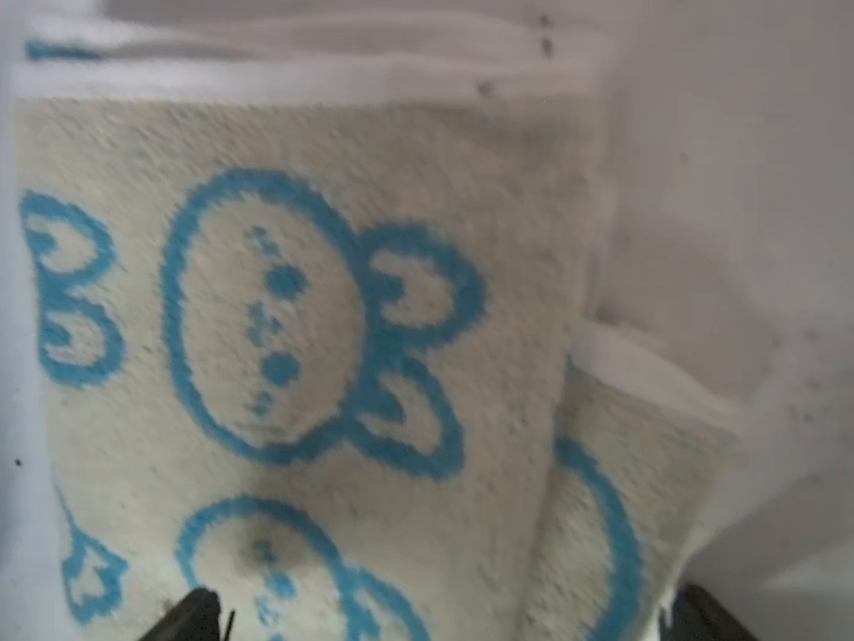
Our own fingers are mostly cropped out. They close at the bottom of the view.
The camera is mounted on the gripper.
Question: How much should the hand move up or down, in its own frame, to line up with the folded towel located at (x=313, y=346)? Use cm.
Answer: Go 4.2 cm up.

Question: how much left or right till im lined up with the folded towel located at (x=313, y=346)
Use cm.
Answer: It's 2.5 cm left.

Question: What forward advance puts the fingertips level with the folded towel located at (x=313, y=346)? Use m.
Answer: I'd say 0.020 m.

